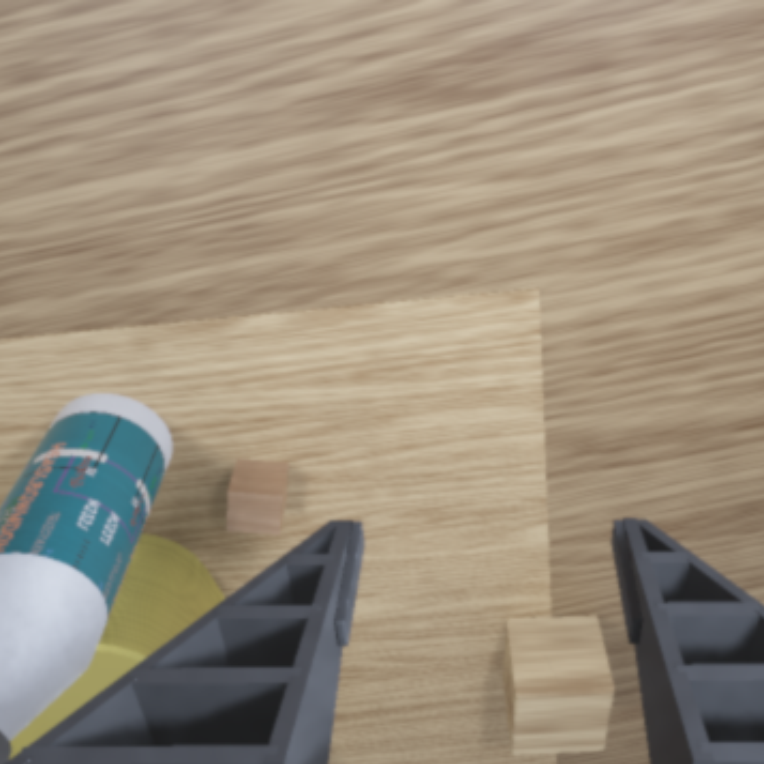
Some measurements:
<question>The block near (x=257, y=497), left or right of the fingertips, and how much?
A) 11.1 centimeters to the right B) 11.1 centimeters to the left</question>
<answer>B) 11.1 centimeters to the left</answer>
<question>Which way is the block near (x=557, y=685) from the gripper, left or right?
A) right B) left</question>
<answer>A) right</answer>
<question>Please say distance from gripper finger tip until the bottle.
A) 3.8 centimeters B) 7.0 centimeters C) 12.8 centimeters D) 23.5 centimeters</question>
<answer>D) 23.5 centimeters</answer>
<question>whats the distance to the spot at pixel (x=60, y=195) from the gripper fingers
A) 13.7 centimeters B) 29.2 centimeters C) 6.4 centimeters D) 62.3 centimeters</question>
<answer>B) 29.2 centimeters</answer>
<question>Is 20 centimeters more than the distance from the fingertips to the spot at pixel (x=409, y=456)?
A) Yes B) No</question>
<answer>B) No</answer>
